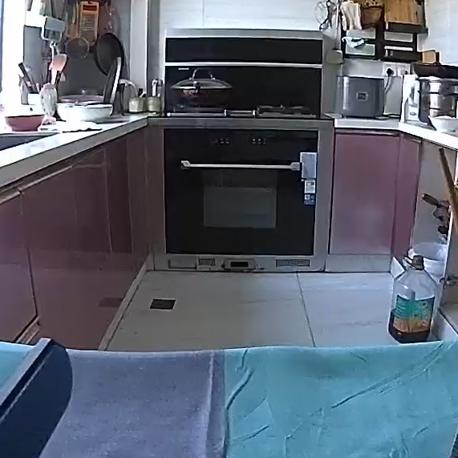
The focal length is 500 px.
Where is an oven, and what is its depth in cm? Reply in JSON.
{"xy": [245, 184], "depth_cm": 233.6}
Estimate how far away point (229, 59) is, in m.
2.57
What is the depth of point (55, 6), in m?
2.15
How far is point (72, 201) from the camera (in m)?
1.30
